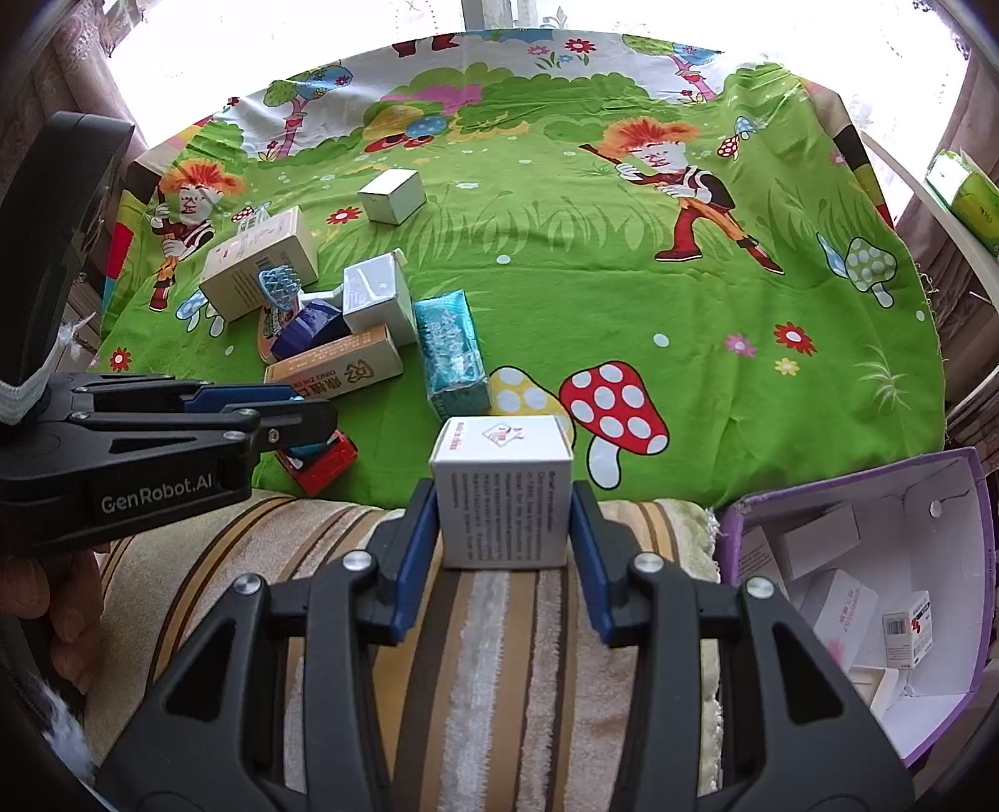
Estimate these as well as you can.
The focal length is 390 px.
**Question:** Please tell me the depth of the white cube box at pixel x=503, y=500 as seen from the camera. [centimetres] No need to be exact.
**Answer:** 11

**Question:** What's the actual width across the white cube box at pixel x=503, y=500, in centimetres? No need to be exact.
**Answer:** 4

**Question:** Need depth of the toy car at pixel x=325, y=466 from the camera. [centimetres] No need to be exact.
**Answer:** 17

